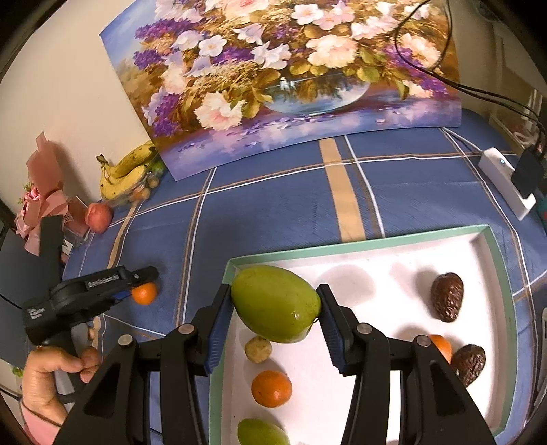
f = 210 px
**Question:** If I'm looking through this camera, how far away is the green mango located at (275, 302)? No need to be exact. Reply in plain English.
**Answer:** Seen from the camera, the green mango located at (275, 302) lies at a depth of 4 in.

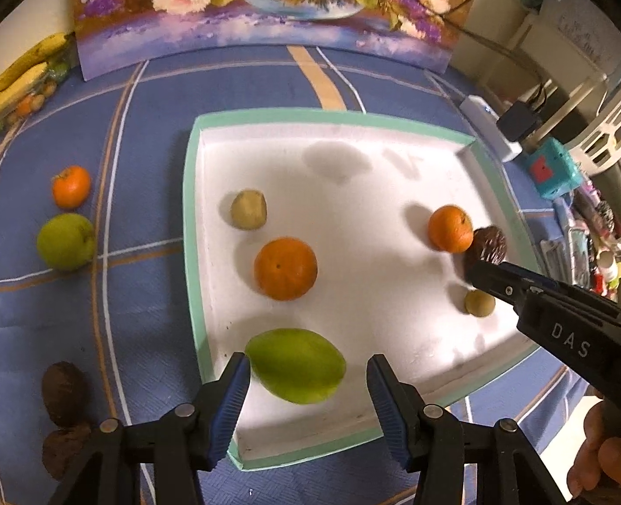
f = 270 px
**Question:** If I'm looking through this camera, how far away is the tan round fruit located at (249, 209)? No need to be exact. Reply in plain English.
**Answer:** Seen from the camera, the tan round fruit located at (249, 209) lies at a depth of 6 in.

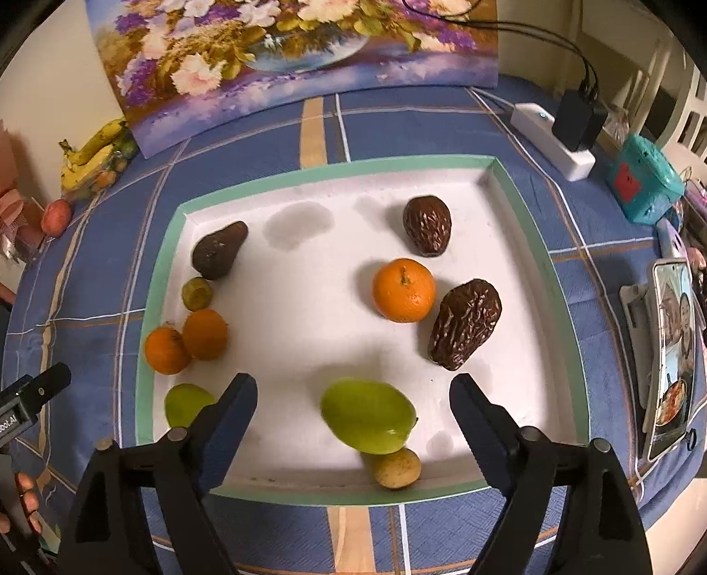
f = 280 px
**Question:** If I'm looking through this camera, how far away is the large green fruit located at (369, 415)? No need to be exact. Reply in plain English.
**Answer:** Seen from the camera, the large green fruit located at (369, 415) lies at a depth of 5 in.

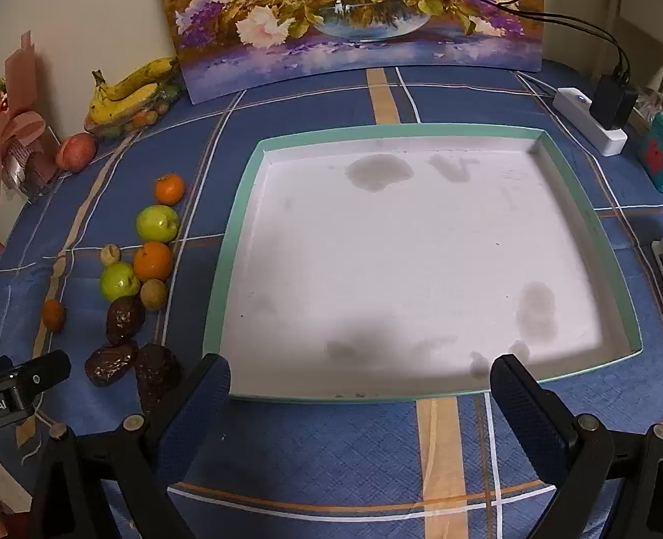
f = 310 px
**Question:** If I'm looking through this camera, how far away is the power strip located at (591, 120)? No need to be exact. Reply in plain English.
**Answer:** Seen from the camera, the power strip located at (591, 120) lies at a depth of 10 in.

